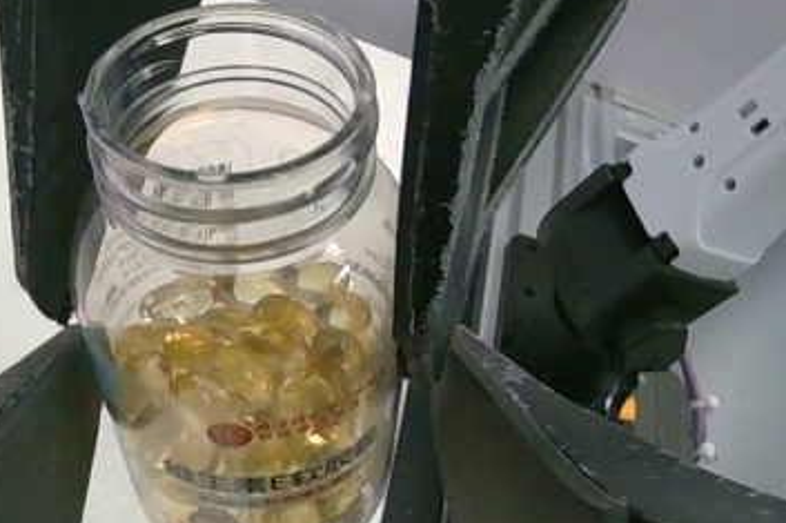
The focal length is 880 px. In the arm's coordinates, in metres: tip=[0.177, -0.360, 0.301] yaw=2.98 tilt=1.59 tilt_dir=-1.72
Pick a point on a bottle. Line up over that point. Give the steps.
Bottle: pixel (237, 230)
Where the gripper would land: (264, 343)
Gap right in the picture: about -0.013 m
Gap up in the picture: about -0.011 m (measured parallel to the ground, though from here the point appears above the landing spot)
Picture right, in the arm's axes = (cos(yaw), sin(yaw)) = (cos(2.98), sin(2.98)) = (-0.987, 0.161)
Picture up, in the arm's axes = (-sin(yaw), cos(yaw)) = (-0.161, -0.987)
Move = gap right * picture right + gap up * picture up = -0.013 * (-0.987, 0.161) + (-0.011) * (-0.161, -0.987) = (0.015, 0.009) m
Goal = tip + move = (0.177, -0.360) + (0.015, 0.009) = (0.192, -0.351) m
Distance to move = sqrt(0.015^2 + 0.009^2) = 0.017 m
Lined up to begin with (within 0.02 m)? 0.017 < 0.02, so yes
